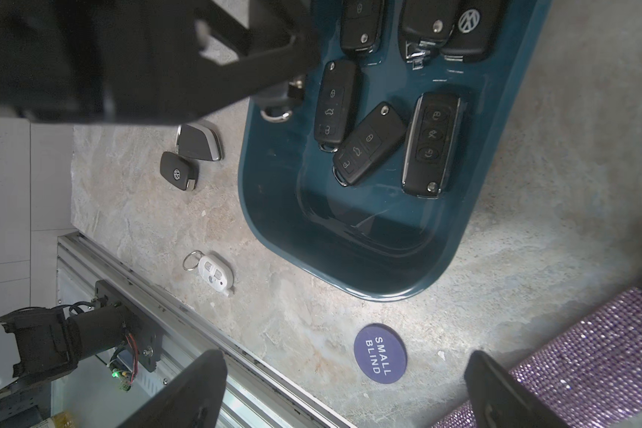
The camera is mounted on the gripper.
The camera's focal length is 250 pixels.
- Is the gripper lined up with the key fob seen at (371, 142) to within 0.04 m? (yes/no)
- No
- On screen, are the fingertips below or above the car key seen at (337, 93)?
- Below
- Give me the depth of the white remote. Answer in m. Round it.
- 0.31 m
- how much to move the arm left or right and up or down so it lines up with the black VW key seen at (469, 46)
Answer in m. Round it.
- Right: 0.08 m, up: 0.11 m
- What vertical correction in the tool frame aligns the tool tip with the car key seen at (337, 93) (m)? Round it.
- Up: 0.08 m
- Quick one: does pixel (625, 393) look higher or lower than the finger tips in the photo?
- Lower
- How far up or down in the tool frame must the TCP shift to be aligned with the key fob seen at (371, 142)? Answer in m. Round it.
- Up: 0.05 m
